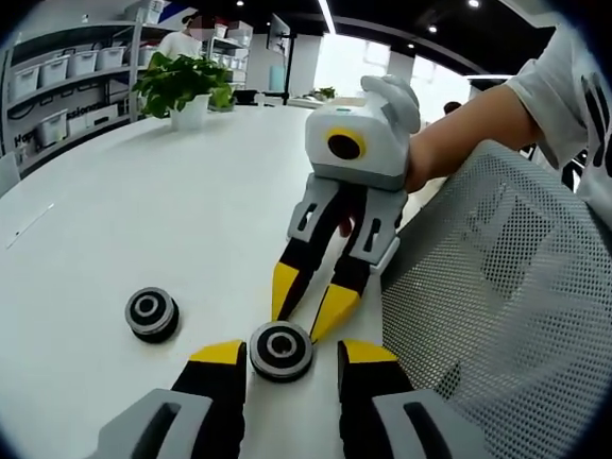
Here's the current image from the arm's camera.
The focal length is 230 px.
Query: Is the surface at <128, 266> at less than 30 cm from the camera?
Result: yep
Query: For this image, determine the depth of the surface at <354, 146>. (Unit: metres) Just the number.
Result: 0.139
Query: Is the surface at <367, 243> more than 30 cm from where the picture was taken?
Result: nope
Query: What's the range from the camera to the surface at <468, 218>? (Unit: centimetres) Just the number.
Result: 18.2
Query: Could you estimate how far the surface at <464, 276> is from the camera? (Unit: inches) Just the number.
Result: 6.4
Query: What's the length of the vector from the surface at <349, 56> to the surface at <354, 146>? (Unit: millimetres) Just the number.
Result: 5721
